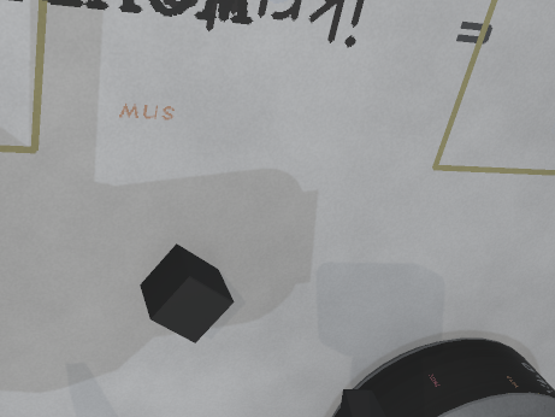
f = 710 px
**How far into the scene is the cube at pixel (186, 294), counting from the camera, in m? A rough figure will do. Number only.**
0.18

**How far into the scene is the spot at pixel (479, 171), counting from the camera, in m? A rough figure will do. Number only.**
0.22

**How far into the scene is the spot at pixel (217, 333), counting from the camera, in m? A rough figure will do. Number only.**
0.21

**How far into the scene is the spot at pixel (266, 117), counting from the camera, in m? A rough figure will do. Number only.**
0.18

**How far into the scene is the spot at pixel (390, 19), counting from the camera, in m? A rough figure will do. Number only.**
0.18

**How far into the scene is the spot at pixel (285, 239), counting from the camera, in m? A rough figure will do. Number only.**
0.20

